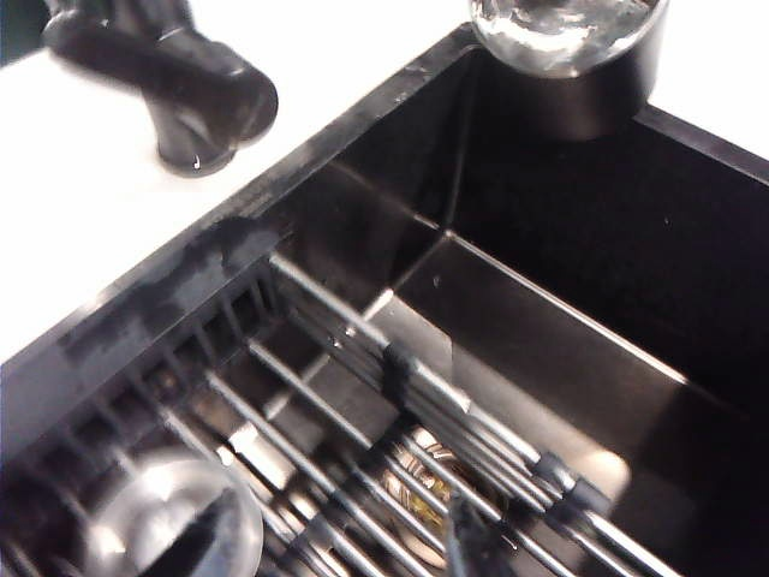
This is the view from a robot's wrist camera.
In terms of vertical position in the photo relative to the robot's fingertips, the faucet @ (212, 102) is further up.
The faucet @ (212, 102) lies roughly 20 cm from the fingertips.
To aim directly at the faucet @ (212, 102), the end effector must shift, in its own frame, up.
